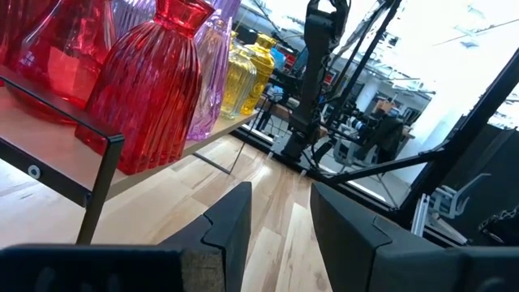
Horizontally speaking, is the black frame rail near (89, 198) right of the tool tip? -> No.
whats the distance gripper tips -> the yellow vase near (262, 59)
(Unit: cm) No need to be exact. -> Around 32cm, I'd say.
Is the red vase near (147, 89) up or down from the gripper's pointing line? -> Move up.
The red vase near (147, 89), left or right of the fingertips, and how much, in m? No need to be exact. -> 0.08m left, roughly.
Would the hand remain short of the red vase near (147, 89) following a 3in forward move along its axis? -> No.
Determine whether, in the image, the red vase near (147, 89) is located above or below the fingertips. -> In the image, the red vase near (147, 89) is above the fingertips.
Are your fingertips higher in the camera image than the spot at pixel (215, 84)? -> No.
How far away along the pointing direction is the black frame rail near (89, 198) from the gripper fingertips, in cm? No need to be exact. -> Roughly 2cm.
